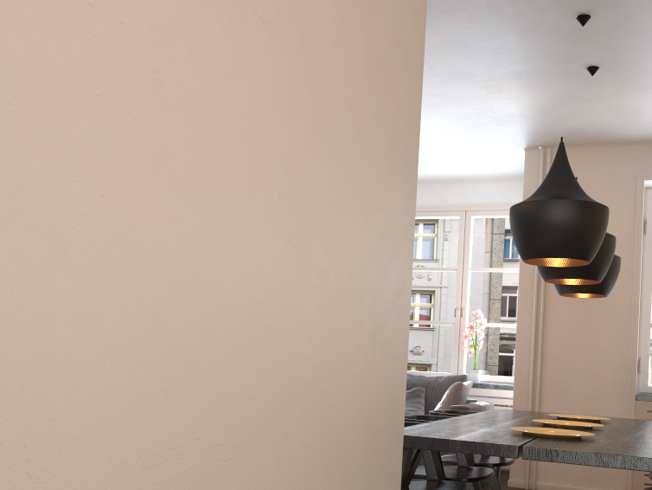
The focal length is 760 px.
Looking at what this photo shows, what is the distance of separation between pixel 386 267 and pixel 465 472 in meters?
2.94

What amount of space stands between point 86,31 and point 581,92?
195 inches

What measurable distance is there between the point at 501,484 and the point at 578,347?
1295 millimetres

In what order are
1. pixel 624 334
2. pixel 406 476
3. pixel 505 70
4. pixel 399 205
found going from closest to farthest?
pixel 399 205 → pixel 406 476 → pixel 505 70 → pixel 624 334

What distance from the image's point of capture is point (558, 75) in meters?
4.85

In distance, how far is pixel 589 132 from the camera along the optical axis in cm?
588

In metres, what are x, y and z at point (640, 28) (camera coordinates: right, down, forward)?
(1.67, -1.14, 4.13)

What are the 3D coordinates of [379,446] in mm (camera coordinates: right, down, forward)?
(82, 310, 1156)

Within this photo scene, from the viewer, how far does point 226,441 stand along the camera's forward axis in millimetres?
742

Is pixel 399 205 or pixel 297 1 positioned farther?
pixel 399 205

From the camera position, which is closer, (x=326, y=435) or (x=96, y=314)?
(x=96, y=314)

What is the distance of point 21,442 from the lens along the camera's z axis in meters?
0.51

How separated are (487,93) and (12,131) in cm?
499

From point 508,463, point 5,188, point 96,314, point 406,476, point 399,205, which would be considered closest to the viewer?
point 5,188

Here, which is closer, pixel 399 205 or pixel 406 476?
pixel 399 205

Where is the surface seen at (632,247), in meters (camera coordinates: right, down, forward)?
(2.41, 0.01, 5.95)

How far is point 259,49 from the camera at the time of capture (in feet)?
2.68

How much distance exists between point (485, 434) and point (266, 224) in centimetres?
245

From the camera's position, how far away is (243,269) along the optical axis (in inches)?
30.7

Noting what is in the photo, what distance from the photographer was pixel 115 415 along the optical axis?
59cm

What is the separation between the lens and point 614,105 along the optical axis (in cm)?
528

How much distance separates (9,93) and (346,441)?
0.68 metres

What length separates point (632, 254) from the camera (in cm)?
594
